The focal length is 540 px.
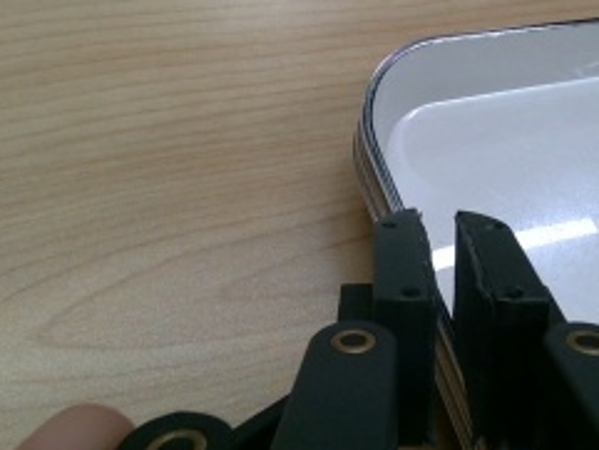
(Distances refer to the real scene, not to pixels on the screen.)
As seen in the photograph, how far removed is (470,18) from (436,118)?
0.186 ft

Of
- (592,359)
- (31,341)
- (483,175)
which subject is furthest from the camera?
(483,175)

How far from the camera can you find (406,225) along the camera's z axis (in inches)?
3.70

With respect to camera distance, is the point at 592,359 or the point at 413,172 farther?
the point at 413,172

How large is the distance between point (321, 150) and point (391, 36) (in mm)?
54

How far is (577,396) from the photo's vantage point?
0.056 m

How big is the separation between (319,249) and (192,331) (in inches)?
1.43

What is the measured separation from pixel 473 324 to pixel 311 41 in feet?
0.402

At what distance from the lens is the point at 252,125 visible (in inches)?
6.19

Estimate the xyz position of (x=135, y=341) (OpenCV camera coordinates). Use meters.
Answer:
(-0.036, 0.026, 0.127)

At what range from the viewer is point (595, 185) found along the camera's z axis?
0.493 ft

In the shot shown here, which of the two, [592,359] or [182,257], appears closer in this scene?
[592,359]

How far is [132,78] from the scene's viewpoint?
0.161 m

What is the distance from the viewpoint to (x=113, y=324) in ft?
0.424

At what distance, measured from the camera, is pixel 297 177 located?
0.150m

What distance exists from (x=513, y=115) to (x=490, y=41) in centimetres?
2.6

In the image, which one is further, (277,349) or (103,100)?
(103,100)

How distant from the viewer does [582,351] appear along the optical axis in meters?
0.063

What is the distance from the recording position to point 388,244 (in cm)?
8.9

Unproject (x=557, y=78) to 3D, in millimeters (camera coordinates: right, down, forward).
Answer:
(84, -48, 165)

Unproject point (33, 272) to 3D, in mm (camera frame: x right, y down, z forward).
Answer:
(-59, 11, 133)

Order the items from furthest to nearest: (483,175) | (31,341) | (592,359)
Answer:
(483,175) → (31,341) → (592,359)

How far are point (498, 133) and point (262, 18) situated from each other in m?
0.083
